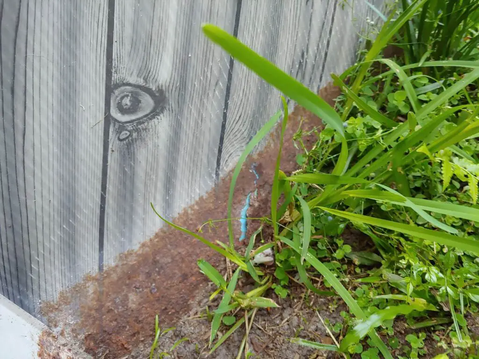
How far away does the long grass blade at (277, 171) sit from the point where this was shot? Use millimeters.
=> Approximately 262 millimetres
